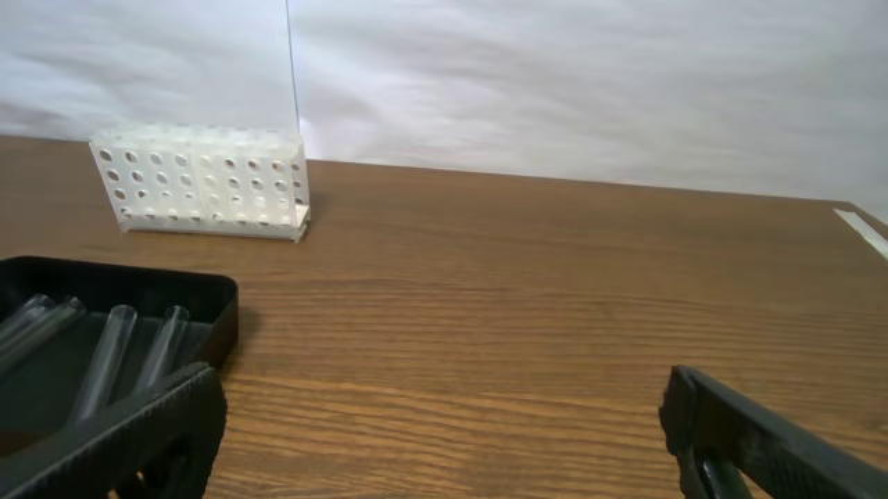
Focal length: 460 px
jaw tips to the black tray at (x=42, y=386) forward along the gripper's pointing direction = 0.136 metres
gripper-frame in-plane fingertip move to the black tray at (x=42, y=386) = Left 0.259 metres and down 0.138 metres
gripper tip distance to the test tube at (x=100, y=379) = 0.300 metres
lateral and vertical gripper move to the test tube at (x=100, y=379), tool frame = Left 0.226 metres and down 0.137 metres
